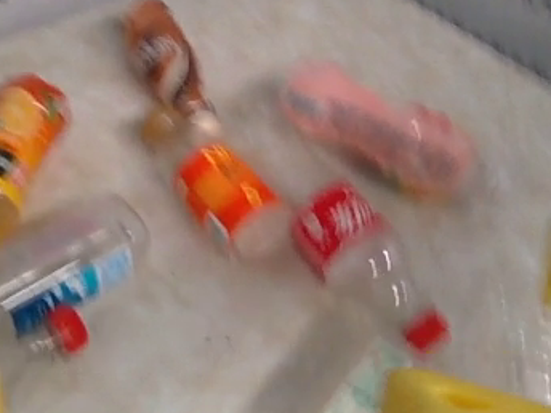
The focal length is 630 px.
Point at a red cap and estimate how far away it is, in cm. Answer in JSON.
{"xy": [64, 322], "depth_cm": 39.2}
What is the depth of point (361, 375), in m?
0.373
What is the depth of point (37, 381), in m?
0.408
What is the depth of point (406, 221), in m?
0.541
